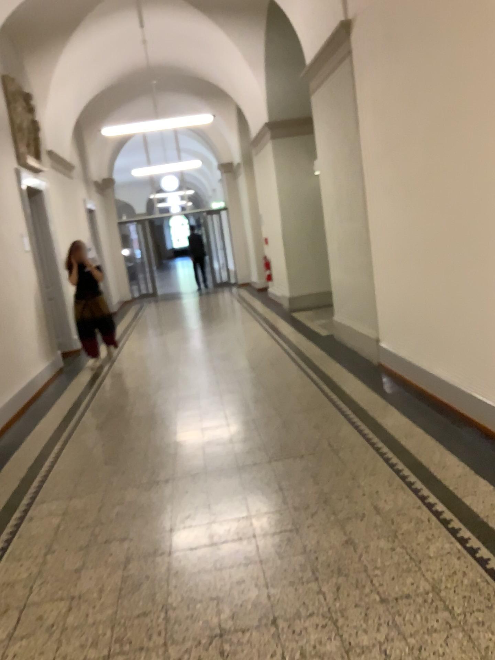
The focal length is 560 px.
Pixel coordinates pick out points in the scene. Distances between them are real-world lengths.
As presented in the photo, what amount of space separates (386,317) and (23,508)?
3177 mm

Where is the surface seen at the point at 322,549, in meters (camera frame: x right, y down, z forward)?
(0.32, 0.96, 2.42)

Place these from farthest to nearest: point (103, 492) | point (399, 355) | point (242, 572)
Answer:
point (399, 355), point (103, 492), point (242, 572)

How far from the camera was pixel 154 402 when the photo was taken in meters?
4.98

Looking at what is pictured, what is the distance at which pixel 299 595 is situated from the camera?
2137mm

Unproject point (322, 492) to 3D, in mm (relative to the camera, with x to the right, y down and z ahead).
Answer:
(390, 869, 2939)

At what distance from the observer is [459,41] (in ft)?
10.0

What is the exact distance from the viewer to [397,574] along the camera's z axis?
86.1 inches

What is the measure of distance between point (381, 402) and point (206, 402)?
149cm

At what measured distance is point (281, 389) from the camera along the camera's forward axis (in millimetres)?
4863

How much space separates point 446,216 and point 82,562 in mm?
2834

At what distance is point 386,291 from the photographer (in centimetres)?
472

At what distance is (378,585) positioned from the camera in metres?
2.14

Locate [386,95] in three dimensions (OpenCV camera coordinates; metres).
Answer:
(1.03, -1.73, 4.13)

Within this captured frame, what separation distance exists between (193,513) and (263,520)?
396 millimetres

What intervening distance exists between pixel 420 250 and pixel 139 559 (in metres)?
2.75

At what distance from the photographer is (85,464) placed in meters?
3.78

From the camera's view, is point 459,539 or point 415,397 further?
point 415,397

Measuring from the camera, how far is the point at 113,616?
7.13ft

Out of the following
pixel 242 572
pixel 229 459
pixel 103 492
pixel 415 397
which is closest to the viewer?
pixel 242 572

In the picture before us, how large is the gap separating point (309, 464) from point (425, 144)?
85.6 inches

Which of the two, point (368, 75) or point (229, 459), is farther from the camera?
point (368, 75)
